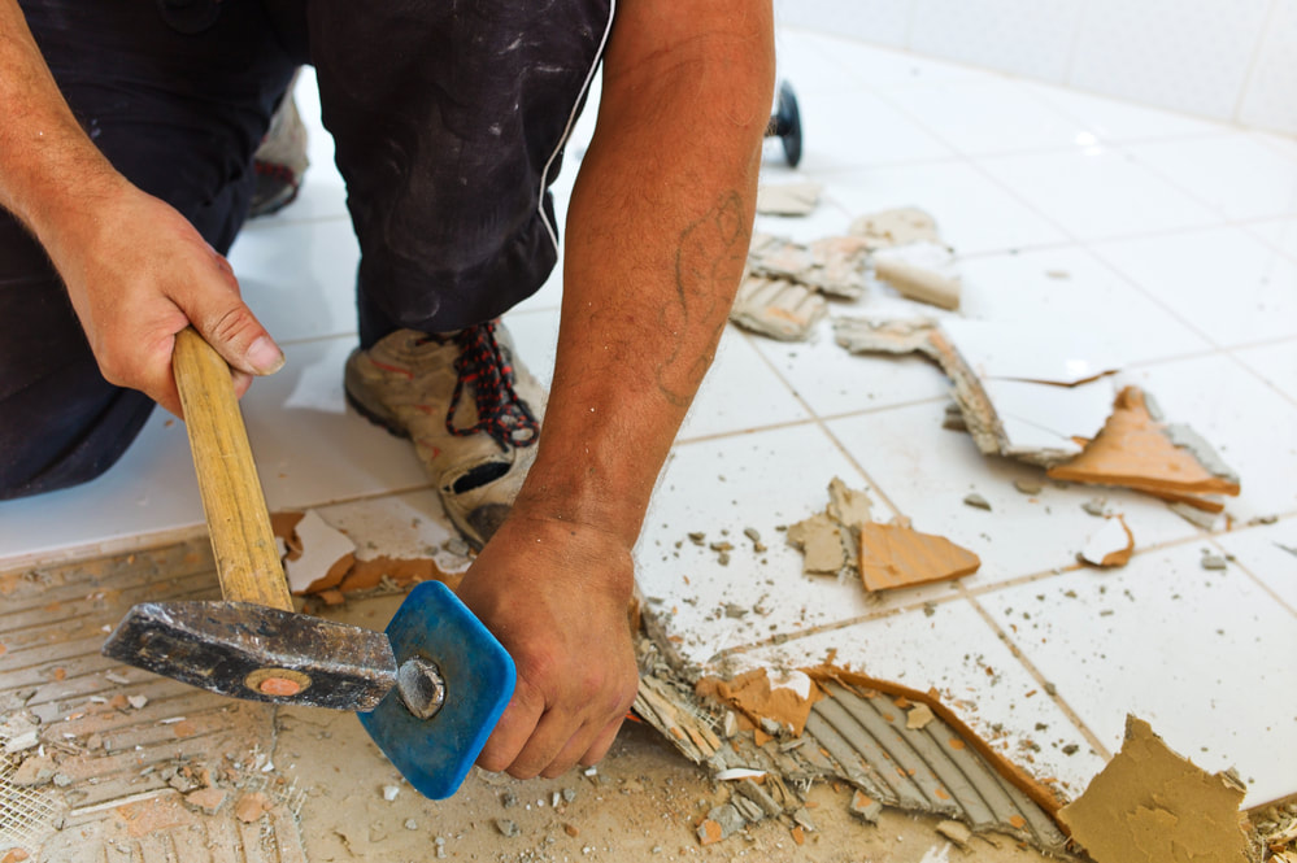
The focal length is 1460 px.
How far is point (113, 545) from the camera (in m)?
0.841
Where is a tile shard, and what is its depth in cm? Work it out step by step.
Location: (870, 755)
Endpoints: (636, 701), (1057, 802)
Size in the image = √((1057 − 636)² + (802 − 701)²) = 433 px
Real size ≈ 22.4 cm
Distance = focal length × real size ÷ size in the image = 1460 × 22.4 ÷ 433 = 75.5 cm
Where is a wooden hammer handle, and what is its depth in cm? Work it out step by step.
Location: (229, 478)
Endpoints: (187, 330), (262, 602)
Size in the image = √((262 − 187)² + (602 − 330)²) = 282 px
Real size ≈ 12.8 cm
Distance = focal length × real size ÷ size in the image = 1460 × 12.8 ÷ 282 = 66.3 cm
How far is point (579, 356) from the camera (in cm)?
69.7
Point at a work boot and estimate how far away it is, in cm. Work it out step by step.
Location: (457, 415)
Endpoints: (397, 330), (514, 496)
Size in the image = √((514 − 397)² + (496 − 330)²) = 203 px
Real size ≈ 12.5 cm
Distance = focal length × real size ÷ size in the image = 1460 × 12.5 ÷ 203 = 89.9 cm
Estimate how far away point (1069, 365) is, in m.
1.007
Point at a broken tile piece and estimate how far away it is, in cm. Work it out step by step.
Location: (1145, 458)
Endpoints: (1092, 440), (1239, 491)
Size in the image = √((1239 − 1092)² + (491 − 440)²) = 156 px
Real size ≈ 10.0 cm
Distance = focal length × real size ÷ size in the image = 1460 × 10.0 ÷ 156 = 93.6 cm
